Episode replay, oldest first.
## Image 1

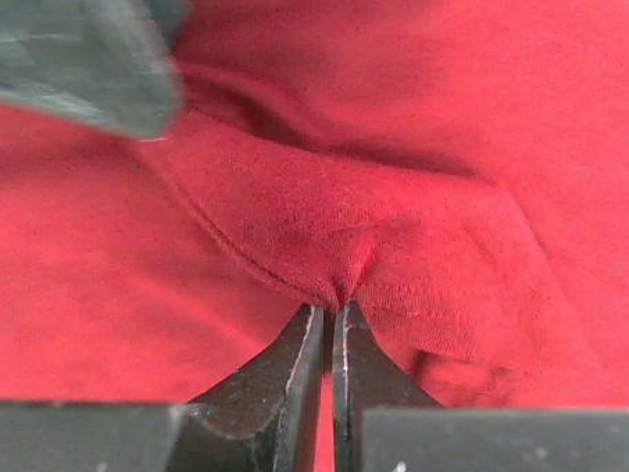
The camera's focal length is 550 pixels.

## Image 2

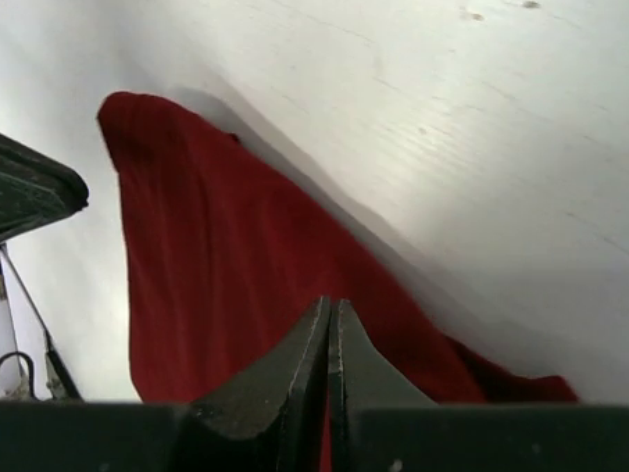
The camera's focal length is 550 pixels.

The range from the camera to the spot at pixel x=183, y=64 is 0.260 m.
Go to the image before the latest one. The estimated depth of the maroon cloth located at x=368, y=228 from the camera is 0.153 m.
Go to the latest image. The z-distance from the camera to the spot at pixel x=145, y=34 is 0.287 m.
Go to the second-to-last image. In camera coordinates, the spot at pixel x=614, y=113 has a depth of 0.148 m.
